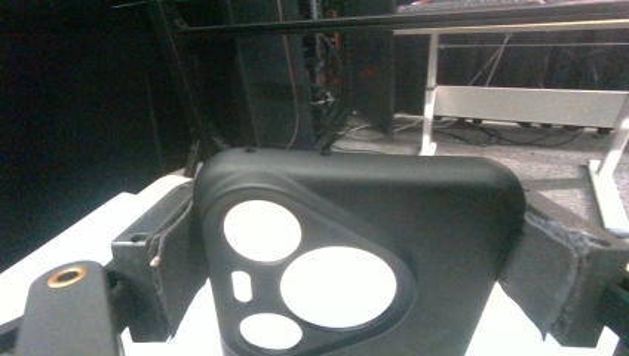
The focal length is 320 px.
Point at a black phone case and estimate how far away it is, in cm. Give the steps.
Pixel: (356, 260)
Opposite edges: (206, 251), (507, 254)
Size in pixels = √((507 − 206)² + (254 − 251)²) = 301 px
Real size ≈ 7.5 cm
Depth = focal length × real size / size in pixels = 320 × 7.5 / 301 = 8.0 cm
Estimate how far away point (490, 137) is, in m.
1.813
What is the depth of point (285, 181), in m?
0.074
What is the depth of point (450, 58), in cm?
158.5
